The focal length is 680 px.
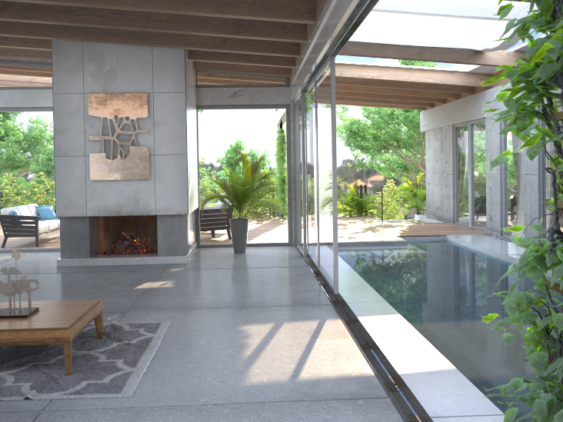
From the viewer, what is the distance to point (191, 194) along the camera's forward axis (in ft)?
36.9

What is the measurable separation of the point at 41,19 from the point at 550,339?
835cm

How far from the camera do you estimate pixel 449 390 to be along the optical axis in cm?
445

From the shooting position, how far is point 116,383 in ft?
15.4

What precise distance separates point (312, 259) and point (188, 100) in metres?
3.24

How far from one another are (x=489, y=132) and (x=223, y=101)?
572cm

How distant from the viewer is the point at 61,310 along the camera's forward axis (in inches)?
217

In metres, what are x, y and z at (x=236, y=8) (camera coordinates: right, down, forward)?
(-0.51, -2.30, 7.68)

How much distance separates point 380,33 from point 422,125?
10.0 meters

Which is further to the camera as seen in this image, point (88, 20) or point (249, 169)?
point (249, 169)

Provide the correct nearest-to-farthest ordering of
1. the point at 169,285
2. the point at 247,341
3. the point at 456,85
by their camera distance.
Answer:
the point at 247,341 → the point at 169,285 → the point at 456,85

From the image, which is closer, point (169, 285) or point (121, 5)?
point (121, 5)

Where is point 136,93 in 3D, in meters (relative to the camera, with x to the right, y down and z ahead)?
(-2.25, -1.83, 10.55)

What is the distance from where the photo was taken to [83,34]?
990cm

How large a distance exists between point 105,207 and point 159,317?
4.25 m

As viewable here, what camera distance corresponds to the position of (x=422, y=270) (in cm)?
1001

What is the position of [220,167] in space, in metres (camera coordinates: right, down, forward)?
(-1.15, -0.83, 12.86)

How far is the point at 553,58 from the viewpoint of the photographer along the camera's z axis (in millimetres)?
1490

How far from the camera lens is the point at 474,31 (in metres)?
9.91

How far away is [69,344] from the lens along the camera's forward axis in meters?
4.90

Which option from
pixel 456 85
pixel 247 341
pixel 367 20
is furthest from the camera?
pixel 456 85

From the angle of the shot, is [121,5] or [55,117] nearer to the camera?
[121,5]

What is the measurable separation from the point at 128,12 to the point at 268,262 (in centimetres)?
428
